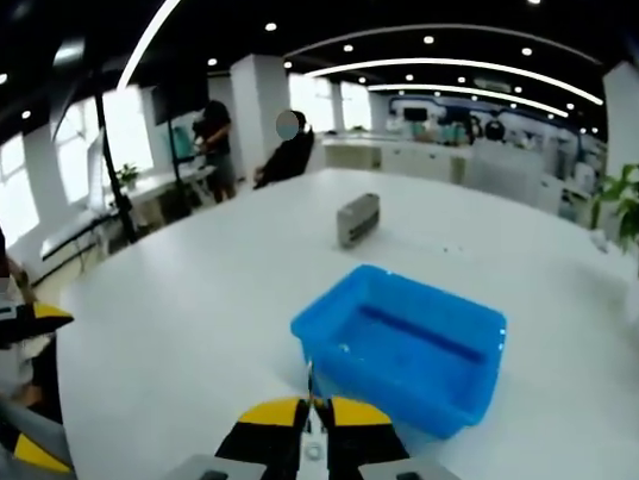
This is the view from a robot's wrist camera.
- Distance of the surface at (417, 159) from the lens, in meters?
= 2.313
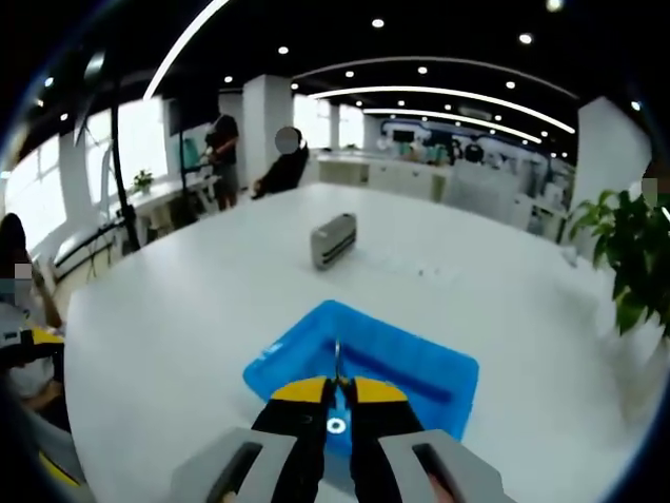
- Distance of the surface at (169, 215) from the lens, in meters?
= 2.006
